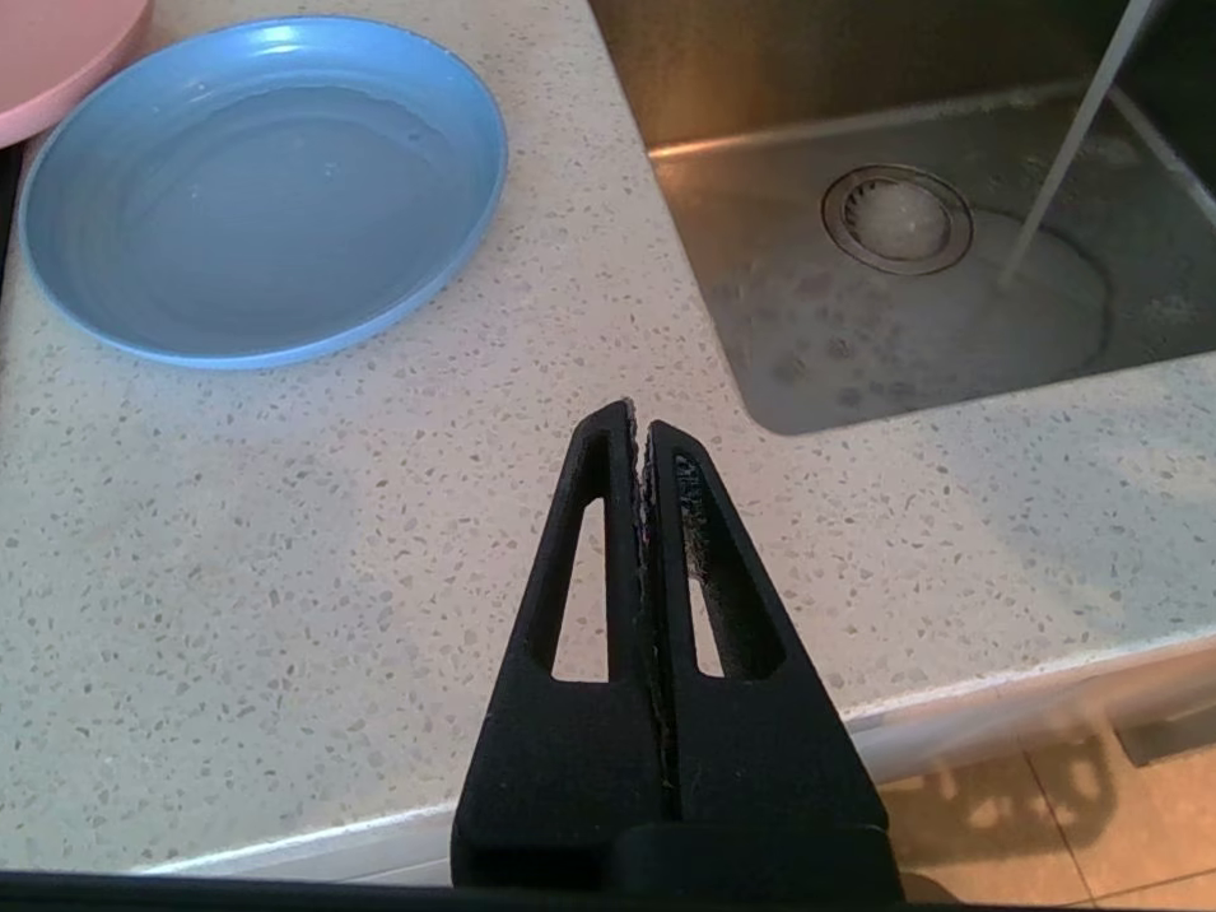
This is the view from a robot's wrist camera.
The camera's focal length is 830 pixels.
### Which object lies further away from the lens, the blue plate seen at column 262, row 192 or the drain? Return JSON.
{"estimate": "drain"}

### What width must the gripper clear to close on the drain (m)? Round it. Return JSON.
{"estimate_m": 0.11}

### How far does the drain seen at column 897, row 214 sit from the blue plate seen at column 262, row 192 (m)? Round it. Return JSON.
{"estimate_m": 0.46}

